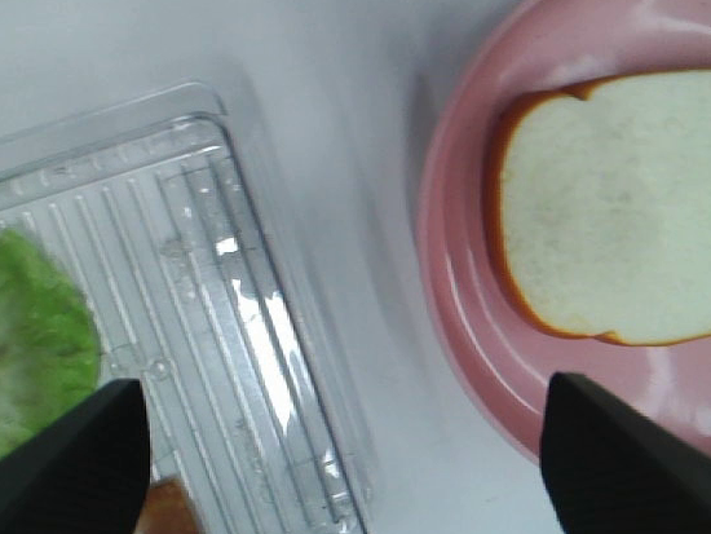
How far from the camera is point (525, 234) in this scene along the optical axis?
242mm

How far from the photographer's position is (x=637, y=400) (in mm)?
271

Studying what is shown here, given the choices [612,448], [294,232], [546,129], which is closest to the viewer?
[612,448]

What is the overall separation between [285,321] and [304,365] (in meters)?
0.020

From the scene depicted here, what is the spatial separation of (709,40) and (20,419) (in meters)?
0.308

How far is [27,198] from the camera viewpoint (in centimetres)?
25.3

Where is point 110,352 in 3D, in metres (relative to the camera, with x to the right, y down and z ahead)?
(-0.101, 0.035, 0.263)

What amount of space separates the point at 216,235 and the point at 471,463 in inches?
5.73

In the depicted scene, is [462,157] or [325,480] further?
[325,480]

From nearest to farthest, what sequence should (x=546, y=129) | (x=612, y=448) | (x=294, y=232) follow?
(x=612, y=448) < (x=546, y=129) < (x=294, y=232)

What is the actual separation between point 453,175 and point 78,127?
0.489ft

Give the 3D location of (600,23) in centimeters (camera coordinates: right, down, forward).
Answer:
(9.4, -9.3, 24.7)

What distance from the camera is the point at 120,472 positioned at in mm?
107

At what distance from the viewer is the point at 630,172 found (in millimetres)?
238

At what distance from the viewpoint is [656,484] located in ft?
0.279

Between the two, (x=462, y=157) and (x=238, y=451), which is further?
(x=238, y=451)

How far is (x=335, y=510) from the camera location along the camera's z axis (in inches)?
10.92

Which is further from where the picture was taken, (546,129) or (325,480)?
(325,480)

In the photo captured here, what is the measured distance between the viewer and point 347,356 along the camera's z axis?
10.64 inches

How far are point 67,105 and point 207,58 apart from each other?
0.190 ft

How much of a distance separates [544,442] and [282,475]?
17.4 centimetres

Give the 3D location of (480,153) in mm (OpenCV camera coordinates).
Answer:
(49, -45, 251)

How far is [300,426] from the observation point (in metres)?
0.271
